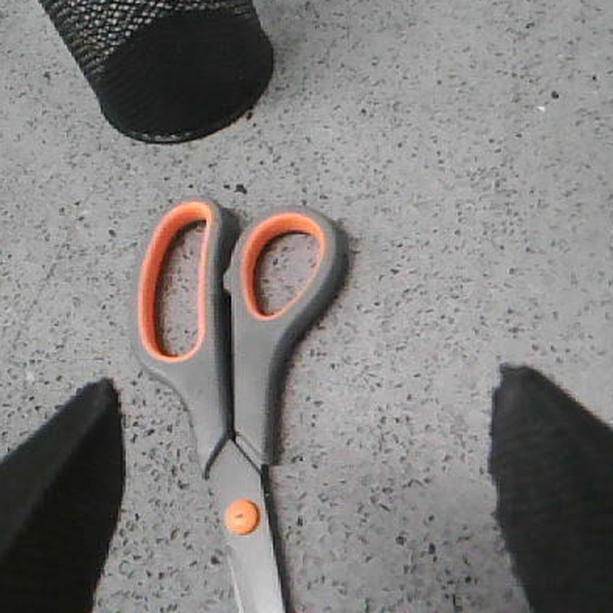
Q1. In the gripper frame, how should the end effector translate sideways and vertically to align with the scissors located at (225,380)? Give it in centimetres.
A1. left by 3 centimetres, down by 7 centimetres

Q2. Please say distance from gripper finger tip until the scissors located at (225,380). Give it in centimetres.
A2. roughly 14 centimetres

